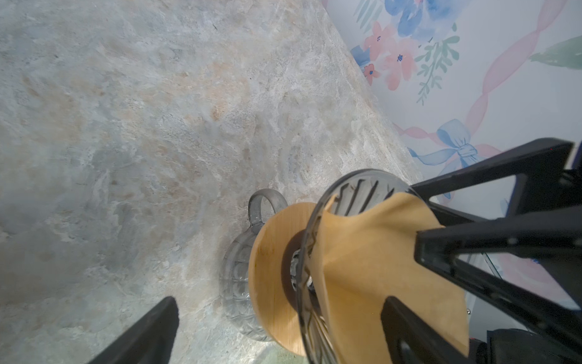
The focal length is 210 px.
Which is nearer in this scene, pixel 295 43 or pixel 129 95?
pixel 129 95

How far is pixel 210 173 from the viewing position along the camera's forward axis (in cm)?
25.3

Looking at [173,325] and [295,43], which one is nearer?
[173,325]

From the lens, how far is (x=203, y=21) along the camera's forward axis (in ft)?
1.045

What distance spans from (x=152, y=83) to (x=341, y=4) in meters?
0.508

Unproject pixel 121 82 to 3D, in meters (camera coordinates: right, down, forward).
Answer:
(-0.192, -0.105, 0.233)

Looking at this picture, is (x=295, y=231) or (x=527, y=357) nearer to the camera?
(x=295, y=231)

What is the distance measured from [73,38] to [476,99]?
0.635 meters

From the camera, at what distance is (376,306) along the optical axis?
0.114 m

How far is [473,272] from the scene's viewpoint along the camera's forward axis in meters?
0.101

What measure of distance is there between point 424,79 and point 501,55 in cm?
11.8

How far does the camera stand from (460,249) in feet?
0.331

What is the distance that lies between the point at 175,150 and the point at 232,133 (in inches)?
2.95

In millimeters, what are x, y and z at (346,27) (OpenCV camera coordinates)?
(140, -365, 551)

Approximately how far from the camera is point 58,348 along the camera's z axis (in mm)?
153

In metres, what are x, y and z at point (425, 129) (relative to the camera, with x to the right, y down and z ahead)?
(0.316, -0.114, 0.517)

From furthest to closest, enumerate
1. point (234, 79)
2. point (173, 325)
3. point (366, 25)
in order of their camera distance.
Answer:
1. point (366, 25)
2. point (234, 79)
3. point (173, 325)

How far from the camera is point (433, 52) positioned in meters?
0.452

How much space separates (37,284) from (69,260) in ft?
0.073

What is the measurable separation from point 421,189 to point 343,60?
422 millimetres

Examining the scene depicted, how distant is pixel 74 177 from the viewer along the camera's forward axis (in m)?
0.188

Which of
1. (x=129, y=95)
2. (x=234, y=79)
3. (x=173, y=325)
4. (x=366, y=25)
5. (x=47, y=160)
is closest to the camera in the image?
(x=173, y=325)

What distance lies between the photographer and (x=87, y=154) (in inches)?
7.80
